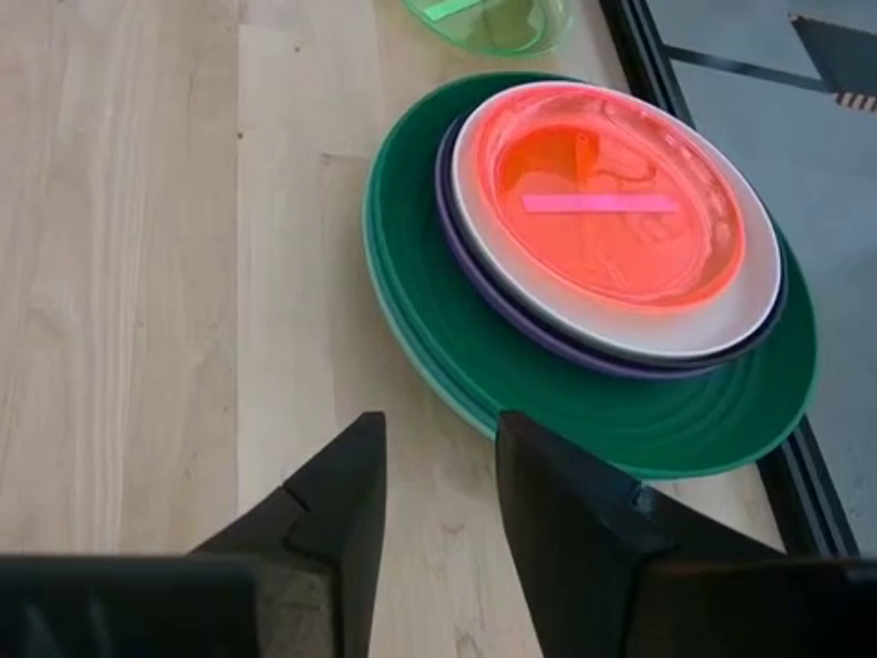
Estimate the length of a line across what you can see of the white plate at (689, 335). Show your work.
True span ~ 18.0 cm
Edge pixels: (457, 144), (773, 301)
Apparent span = sqrt((773 - 457)**2 + (301 - 144)**2) = 353 px
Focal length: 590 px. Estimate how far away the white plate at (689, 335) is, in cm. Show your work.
Depth = focal length * true span / apparent span = 590 * 18.0 / 353 = 30.1 cm
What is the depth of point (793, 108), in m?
2.226
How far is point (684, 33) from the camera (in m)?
2.259
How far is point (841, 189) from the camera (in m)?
2.076
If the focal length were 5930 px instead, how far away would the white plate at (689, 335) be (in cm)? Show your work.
Depth = focal length * true span / apparent span = 5930 * 18.0 / 353 = 302.4 cm
